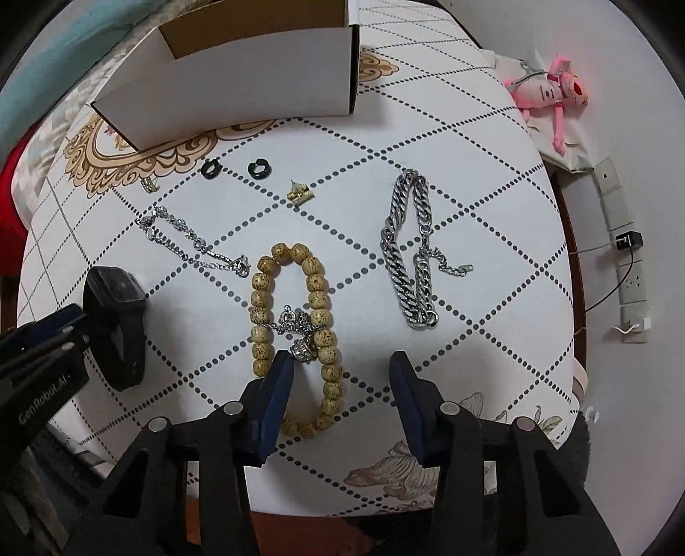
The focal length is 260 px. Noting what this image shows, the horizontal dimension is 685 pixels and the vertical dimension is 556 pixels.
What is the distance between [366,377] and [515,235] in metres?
0.124

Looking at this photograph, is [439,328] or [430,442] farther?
[439,328]

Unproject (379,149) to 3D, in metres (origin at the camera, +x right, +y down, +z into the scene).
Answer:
(0.024, -0.087, 0.144)

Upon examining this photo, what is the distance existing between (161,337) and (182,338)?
0.017 meters

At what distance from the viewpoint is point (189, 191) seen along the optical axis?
0.141 metres

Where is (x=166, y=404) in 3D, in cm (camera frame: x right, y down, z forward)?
(-10.4, 6.8, 12.2)

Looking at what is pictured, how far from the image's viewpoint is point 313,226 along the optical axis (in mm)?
137

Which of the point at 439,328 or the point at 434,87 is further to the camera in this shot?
the point at 434,87

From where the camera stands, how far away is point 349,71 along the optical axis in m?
0.111

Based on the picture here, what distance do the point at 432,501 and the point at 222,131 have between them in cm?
27.8

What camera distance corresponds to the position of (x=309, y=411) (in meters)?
0.123

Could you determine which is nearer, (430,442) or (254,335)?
(430,442)

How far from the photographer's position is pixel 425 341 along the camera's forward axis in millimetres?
128

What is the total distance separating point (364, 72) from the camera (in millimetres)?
156

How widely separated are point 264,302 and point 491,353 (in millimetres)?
125

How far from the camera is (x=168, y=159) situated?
0.145m

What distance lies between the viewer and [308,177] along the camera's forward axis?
0.141m

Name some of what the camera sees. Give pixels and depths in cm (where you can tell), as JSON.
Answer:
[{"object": "thin crystal bracelet", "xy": [192, 240]}, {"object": "open white cardboard box", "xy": [239, 77], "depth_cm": 10.7}, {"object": "pink plush toy", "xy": [552, 94]}, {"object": "tan wooden bead bracelet", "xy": [295, 325]}, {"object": "thick silver chain", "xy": [406, 257]}, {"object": "gold earring", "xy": [299, 195], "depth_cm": 13.8}]
